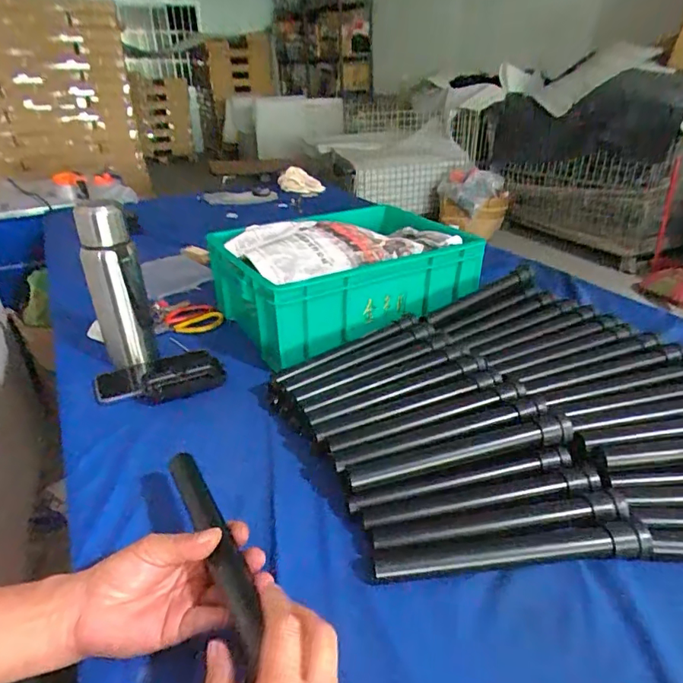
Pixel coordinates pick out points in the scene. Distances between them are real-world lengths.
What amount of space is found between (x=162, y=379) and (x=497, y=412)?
439mm

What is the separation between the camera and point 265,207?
1482mm

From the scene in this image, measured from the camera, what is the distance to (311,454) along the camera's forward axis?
0.552 meters

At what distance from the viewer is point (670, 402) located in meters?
0.567

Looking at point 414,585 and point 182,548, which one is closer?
point 182,548

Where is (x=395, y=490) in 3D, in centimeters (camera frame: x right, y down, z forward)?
(5.5, 15.0, 48.7)

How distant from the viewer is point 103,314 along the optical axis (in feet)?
2.277

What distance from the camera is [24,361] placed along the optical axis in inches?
56.30

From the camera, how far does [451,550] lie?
0.436m

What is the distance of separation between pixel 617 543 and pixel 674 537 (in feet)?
0.189

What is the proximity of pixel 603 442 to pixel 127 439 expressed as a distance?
56.2 centimetres

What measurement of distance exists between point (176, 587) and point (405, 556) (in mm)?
195

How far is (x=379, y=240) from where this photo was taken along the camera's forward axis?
0.810 metres

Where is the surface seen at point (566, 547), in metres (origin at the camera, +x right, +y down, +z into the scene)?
(0.201, 0.185, 0.434)

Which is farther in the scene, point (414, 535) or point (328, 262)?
point (328, 262)

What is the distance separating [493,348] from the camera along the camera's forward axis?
2.296 feet

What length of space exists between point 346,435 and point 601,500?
0.854 ft

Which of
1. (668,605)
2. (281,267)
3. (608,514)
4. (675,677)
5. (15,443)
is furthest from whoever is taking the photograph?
(15,443)

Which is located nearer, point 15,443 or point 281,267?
point 281,267

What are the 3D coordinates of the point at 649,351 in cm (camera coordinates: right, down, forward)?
(42.2, 1.3, 66.5)

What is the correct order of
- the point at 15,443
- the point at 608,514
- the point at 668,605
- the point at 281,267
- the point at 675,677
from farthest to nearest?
the point at 15,443 → the point at 281,267 → the point at 608,514 → the point at 668,605 → the point at 675,677

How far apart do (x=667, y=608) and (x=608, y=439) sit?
171 millimetres

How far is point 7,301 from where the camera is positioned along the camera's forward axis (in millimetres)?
1345
